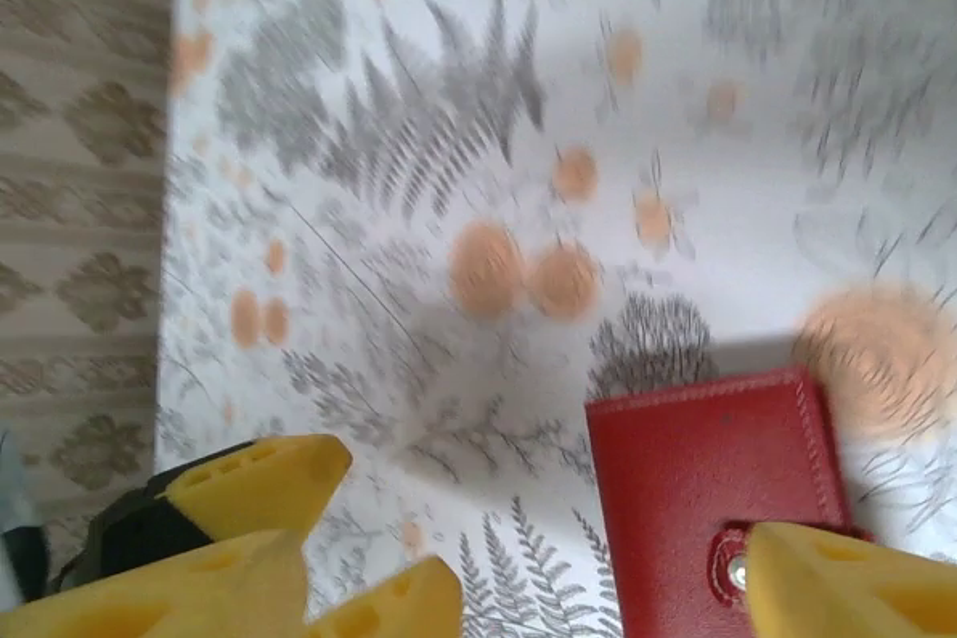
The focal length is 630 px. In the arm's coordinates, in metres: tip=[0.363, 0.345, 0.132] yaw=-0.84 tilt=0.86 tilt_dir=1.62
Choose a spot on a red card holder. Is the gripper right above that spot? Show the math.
Red card holder: at (704, 460)
Spot straight below the gripper: (773, 461)
Offset right in the image ≈ -0.019 m
Offset up in the image ≈ -0.002 m
Image right, in the arm's axes = (cos(yaw), sin(yaw)) = (cos(-0.84), sin(-0.84)) = (0.667, -0.745)
Image up, in the arm's axes = (-sin(yaw), cos(yaw)) = (0.745, 0.667)
Move = offset right × image right + offset up × image up = -0.019 × (0.667, -0.745) + (-0.002) × (0.745, 0.667) = (-0.014, 0.013) m
Target = tip + move = (0.363, 0.345) + (-0.014, 0.013) = (0.349, 0.358) m
Distance to move = √((-0.014)² + 0.013²) = 0.019 m
Lined up (within 0.02 m)? 0.019 < 0.02, so yes
